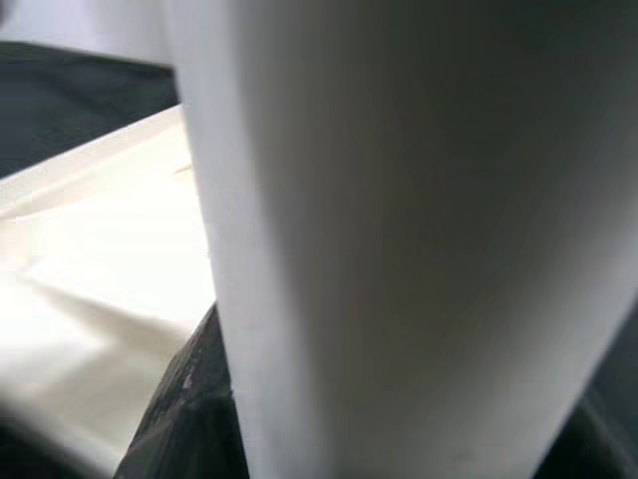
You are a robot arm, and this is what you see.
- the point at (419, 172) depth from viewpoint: 5 centimeters
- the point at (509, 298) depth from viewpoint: 6 centimeters
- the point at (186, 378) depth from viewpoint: 6 centimeters
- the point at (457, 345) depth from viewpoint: 6 centimeters
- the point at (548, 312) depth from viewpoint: 6 centimeters
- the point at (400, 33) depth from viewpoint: 5 centimeters
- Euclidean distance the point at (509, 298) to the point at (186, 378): 5 centimeters
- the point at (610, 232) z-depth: 7 centimeters
